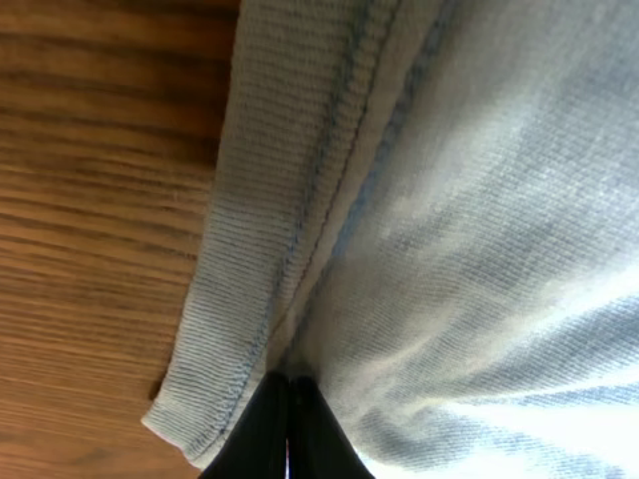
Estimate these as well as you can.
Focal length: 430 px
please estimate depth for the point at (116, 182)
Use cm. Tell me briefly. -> Roughly 6.9 cm from the viewpoint.
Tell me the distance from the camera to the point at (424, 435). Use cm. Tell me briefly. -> Estimated at 11.5 cm.
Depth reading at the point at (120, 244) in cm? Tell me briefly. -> Roughly 7.8 cm.
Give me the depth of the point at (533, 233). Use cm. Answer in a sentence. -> Its depth is about 7.0 cm.
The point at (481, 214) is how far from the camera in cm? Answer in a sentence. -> I'd say 6.9 cm.
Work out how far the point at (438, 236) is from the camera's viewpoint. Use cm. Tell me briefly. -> 7.3 cm.
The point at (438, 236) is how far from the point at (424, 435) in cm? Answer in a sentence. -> That's roughly 6.8 cm.
